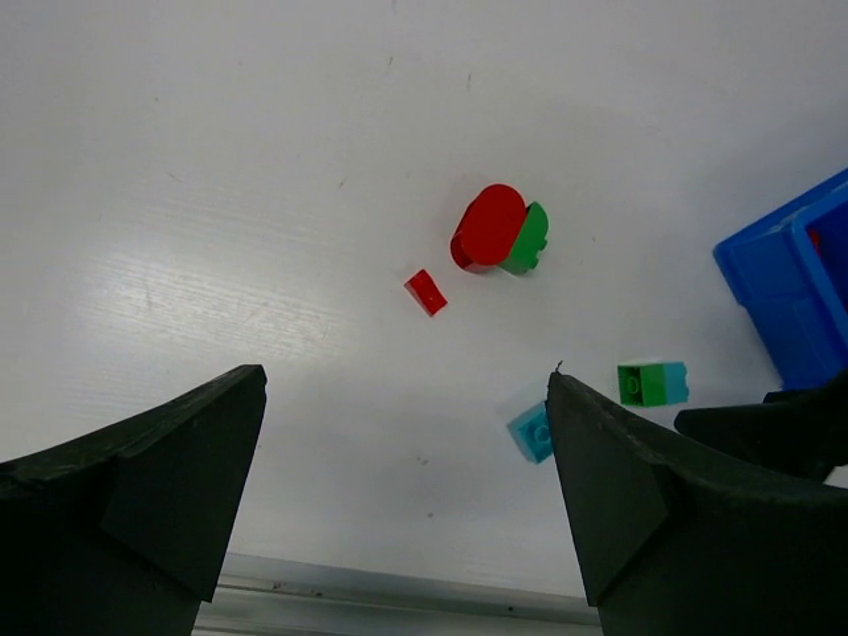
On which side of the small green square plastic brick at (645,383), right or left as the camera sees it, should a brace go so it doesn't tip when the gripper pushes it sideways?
Right.
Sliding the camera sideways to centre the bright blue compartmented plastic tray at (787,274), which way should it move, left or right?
Right.
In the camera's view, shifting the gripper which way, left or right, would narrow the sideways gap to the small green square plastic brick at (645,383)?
Right.
